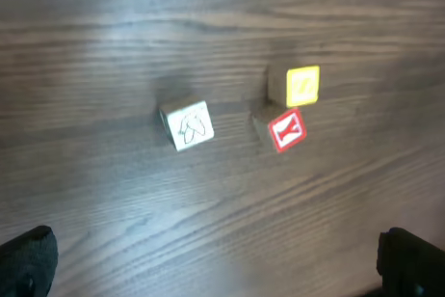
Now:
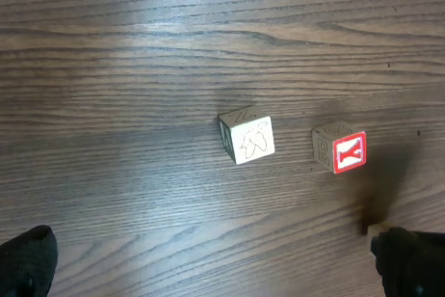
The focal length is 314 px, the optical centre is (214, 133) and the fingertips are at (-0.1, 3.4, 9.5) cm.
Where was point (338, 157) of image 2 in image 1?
[277, 136]
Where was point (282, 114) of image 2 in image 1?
[222, 99]
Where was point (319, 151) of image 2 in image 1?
[262, 134]
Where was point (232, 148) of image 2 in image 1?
[171, 134]
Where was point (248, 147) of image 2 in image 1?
[186, 132]
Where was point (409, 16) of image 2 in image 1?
out of view
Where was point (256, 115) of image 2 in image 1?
[193, 101]
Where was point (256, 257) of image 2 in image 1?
[213, 244]
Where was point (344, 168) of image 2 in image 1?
[286, 146]
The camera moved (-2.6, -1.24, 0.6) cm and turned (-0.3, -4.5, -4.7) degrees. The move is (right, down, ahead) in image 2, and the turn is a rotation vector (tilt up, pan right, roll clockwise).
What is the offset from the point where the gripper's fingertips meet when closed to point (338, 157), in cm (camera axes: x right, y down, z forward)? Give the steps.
In image 1: (277, 136)
Lens distortion: small
With the camera's turn undone = (277, 136) rotated by (0.3, 4.5, 4.7) degrees = (303, 141)
Disparity in x = 303 − 338 = -35 px
Pixels from centre = 303 − 214 = 89 px
Depth = (focal length × move right − pixels from centre × move ahead) / disparity = (314 × (-2.6) − 89 × 0.6) / (-35) = (-816.4 − 53.4) / (-35) = -869.8 / (-35) = 24.9 cm
Right of the camera = (x − centre x) × depth / focal length = (338 − 214) × 24.9 / 314 = 9.8 cm
Down from the camera = (y − centre y) × depth / focal length = (157 − 133) × 24.9 / 314 = 1.9 cm
Offset = (right, down, depth) − fingertips = (9.8, 1.9, 24.9) − (-0.1, 3.4, 9.5) = (9.9, -1.5, 15.4) cm
Between the fingers? no
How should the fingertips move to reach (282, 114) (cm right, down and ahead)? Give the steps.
In image 1: (222, 99)
Lens distortion: small
With the camera's turn undone = (222, 99) rotated by (0.3, 4.5, 4.7) degrees = (250, 99)
Disparity in x = 250 − 282 = -32 px
Pixels from centre = 250 − 214 = 36 px
Depth = (focal length × move right − pixels from centre × move ahead) / disparity = (314 × (-2.6) − 36 × 0.6) / (-32) = (-816.4 − 21.6) / (-32) = -838 / (-32) = 26.2 cm
Right of the camera = (x − centre x) × depth / focal length = (282 − 214) × 26.2 / 314 = 5.7 cm
Down from the camera = (y − centre y) × depth / focal length = (114 − 133) × 26.2 / 314 = -1.6 cm
Offset = (right, down, depth) − fingertips = (5.7, -1.6, 26.2) − (-0.1, 3.4, 9.5) = (5.8, -5.0, 16.7) cm
Between the fingers? no
